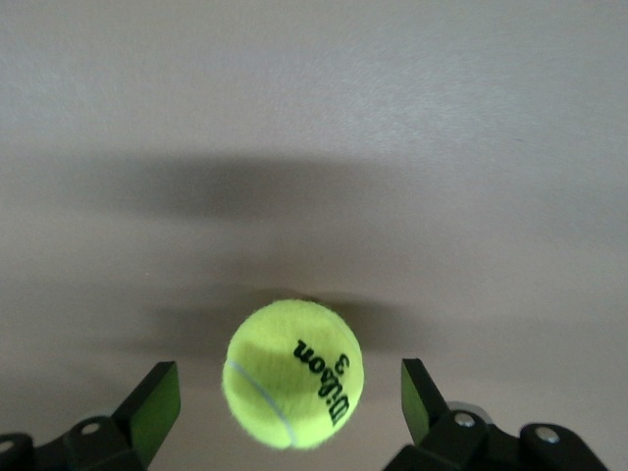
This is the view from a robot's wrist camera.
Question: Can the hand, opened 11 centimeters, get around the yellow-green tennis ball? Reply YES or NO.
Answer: YES.

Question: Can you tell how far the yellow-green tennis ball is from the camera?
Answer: About 16.0 centimeters.

